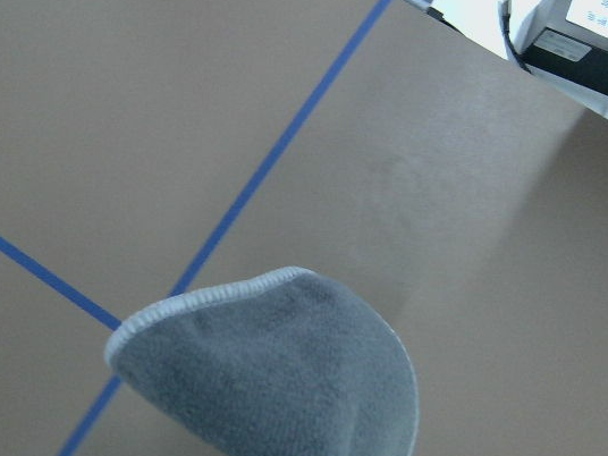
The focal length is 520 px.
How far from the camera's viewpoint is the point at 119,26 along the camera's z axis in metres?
0.494

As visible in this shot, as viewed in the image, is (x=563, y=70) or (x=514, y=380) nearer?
(x=514, y=380)

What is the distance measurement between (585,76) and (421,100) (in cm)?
22.7

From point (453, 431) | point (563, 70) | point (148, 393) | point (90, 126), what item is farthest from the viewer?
point (563, 70)

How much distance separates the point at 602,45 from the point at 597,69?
30mm

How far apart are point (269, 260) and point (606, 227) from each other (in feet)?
0.983

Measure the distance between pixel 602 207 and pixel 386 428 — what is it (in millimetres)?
383

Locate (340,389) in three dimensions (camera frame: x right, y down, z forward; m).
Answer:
(0.013, 0.055, 0.181)

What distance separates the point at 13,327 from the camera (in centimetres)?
43.6

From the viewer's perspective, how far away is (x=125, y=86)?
48.2 centimetres

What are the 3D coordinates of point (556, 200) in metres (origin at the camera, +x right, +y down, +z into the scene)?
(0.225, -0.025, 0.477)

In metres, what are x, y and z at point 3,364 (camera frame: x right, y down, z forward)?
(-0.251, 0.114, 0.429)

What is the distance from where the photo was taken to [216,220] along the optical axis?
46.1cm

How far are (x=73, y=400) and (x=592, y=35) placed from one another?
0.607 metres

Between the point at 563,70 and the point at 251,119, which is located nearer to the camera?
the point at 251,119

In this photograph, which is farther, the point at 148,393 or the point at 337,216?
the point at 337,216

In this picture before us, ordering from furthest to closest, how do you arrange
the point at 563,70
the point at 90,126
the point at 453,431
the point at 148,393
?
the point at 563,70, the point at 90,126, the point at 453,431, the point at 148,393

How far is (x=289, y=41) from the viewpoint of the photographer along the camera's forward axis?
49.7cm

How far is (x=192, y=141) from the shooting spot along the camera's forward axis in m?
0.475

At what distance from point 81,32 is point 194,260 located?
9.74 inches

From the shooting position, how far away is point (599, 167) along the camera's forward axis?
48.4 centimetres

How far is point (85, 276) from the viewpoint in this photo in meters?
0.447

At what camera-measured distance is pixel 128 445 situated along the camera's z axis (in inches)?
16.59
